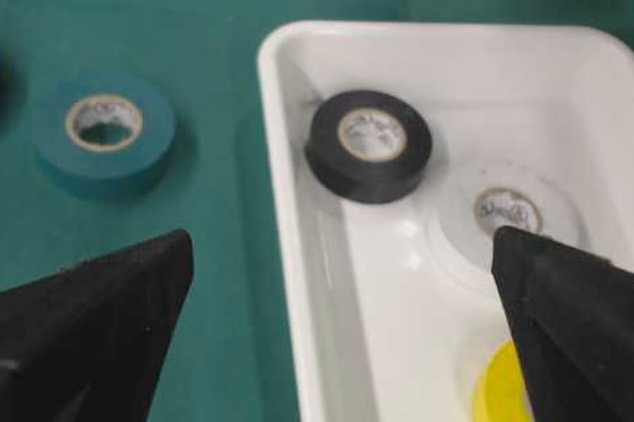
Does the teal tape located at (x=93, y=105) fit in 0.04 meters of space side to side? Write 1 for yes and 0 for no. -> 0
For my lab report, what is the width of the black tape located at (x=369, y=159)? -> 0.063 meters
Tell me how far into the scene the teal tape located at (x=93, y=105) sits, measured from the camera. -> 0.448 meters
